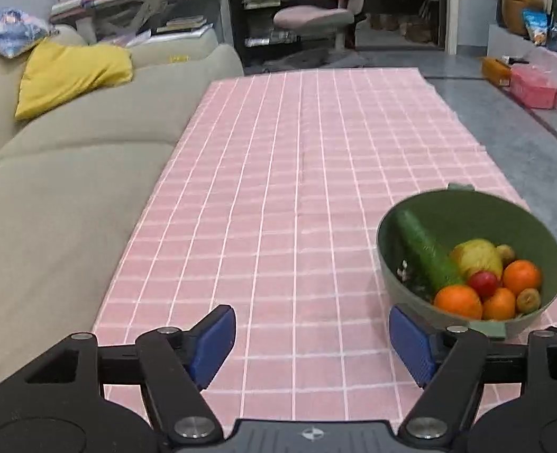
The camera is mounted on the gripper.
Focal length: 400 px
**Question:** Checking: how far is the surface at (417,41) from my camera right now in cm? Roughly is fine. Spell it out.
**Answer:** Two hundred ninety-eight centimetres.

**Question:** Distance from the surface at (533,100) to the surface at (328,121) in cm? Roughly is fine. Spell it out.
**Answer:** One hundred fifty-nine centimetres.

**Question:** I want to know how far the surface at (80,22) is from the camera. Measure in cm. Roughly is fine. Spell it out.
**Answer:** One hundred fifty-seven centimetres.

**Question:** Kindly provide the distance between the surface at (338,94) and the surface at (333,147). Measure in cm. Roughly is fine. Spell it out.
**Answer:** Twenty-eight centimetres.

